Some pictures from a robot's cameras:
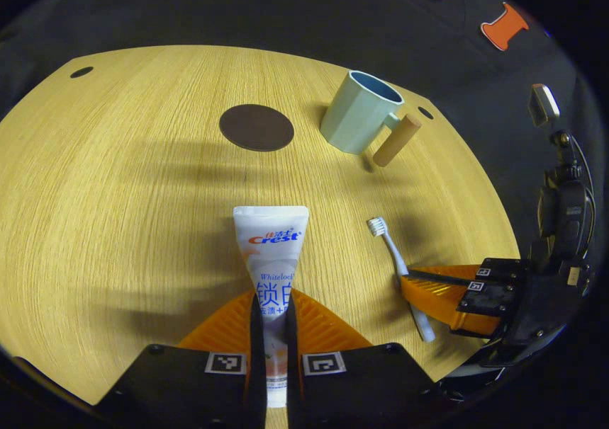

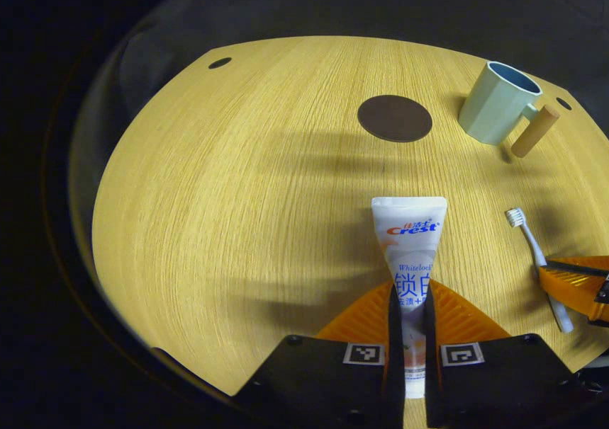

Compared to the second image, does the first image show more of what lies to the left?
no
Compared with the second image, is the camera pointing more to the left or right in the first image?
right
